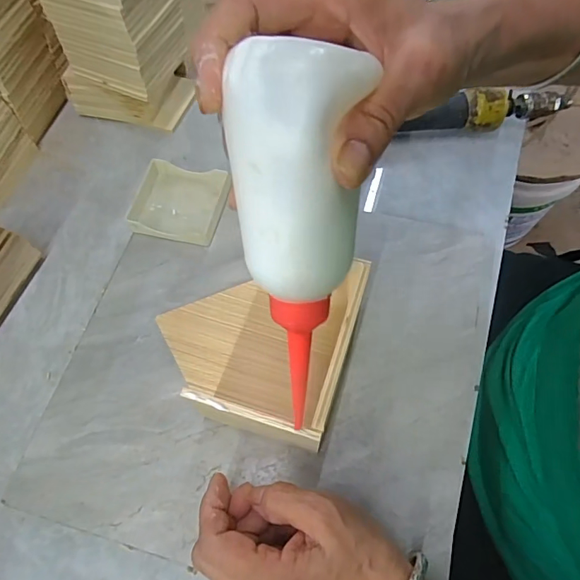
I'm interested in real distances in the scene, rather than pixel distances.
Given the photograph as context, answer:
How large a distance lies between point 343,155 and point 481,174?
314mm

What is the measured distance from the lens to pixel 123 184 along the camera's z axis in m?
0.44

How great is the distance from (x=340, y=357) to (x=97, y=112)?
0.38 m

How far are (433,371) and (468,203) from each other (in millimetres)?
169

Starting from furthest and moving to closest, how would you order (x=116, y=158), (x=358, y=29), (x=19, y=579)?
(x=116, y=158) > (x=19, y=579) > (x=358, y=29)

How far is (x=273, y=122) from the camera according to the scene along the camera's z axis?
0.15m

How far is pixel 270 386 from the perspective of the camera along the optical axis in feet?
1.09

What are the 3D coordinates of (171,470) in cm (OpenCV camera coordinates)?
(-8.3, 12.7, 31.3)

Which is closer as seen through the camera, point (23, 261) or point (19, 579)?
point (19, 579)

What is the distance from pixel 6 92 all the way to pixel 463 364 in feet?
1.49

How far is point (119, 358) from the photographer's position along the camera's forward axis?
35.1 cm

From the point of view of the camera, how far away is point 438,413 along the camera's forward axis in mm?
323

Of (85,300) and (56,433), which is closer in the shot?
(56,433)

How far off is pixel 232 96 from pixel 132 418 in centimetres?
25.6

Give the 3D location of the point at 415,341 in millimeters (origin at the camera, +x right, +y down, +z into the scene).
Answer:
(97, 40, 346)

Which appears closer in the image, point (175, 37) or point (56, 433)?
point (56, 433)

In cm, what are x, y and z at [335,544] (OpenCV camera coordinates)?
(2.4, 13.3, 23.3)

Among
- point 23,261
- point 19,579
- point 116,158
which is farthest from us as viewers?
point 116,158

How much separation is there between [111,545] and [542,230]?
127.3cm

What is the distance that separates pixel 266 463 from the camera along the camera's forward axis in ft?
1.03

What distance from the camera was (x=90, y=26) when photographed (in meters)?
0.37

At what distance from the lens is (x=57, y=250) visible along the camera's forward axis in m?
0.40

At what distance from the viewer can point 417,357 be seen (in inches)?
13.44
